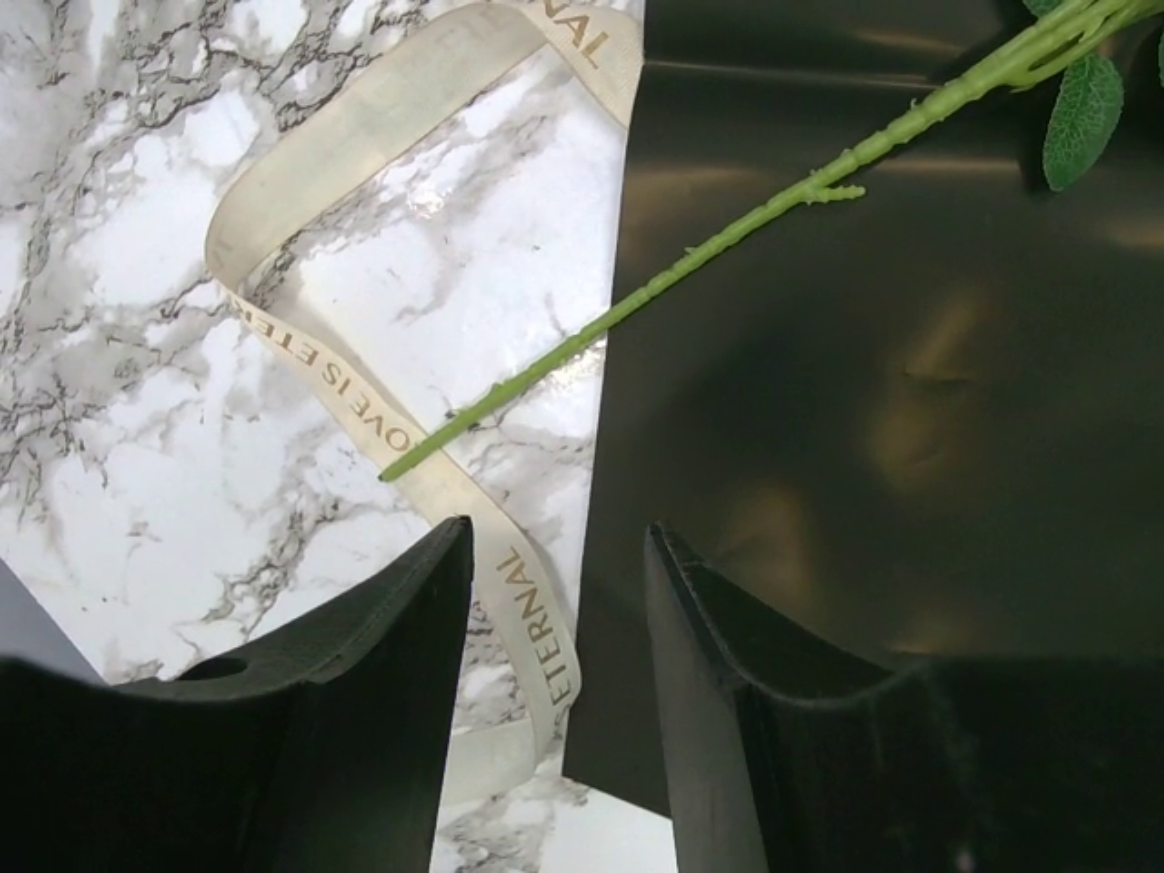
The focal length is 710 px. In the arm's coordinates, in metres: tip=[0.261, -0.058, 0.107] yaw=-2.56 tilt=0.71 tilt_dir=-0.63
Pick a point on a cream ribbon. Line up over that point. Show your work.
Cream ribbon: at (419, 82)
Spot straight below the gripper: (650, 444)
Gap right in the image ≈ -0.075 m
Gap up in the image ≈ 0.115 m
Image right, in the arm's axes = (cos(yaw), sin(yaw)) = (cos(-2.56), sin(-2.56)) = (-0.836, -0.549)
Image up, in the arm's axes = (-sin(yaw), cos(yaw)) = (0.549, -0.836)
Move = gap right × image right + gap up × image up = -0.075 × (-0.836, -0.549) + 0.115 × (0.549, -0.836) = (0.126, -0.055) m
Target = tip + move = (0.261, -0.058) + (0.126, -0.055) = (0.387, -0.113) m
Length of the move = √(0.126² + (-0.055)²) = 0.137 m
Lined up before moving (within 0.02 m)? 0.137 ≥ 0.02, so no
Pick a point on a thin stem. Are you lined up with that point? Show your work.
Thin stem: at (1012, 64)
Spot straight below the gripper: (650, 444)
Gap right in the image ≈ 0.092 m
Gap up in the image ≈ 0.101 m
Image right, in the arm's axes = (cos(yaw), sin(yaw)) = (cos(-2.56), sin(-2.56)) = (-0.836, -0.549)
Image up, in the arm's axes = (-sin(yaw), cos(yaw)) = (0.549, -0.836)
Move = gap right × image right + gap up × image up = 0.092 × (-0.836, -0.549) + 0.101 × (0.549, -0.836) = (-0.021, -0.135) m
Target = tip + move = (0.261, -0.058) + (-0.021, -0.135) = (0.240, -0.193) m
Length of the move = √((-0.021)² + (-0.135)²) = 0.137 m
Lined up (within 0.02 m)? 0.137 ≥ 0.02, so no
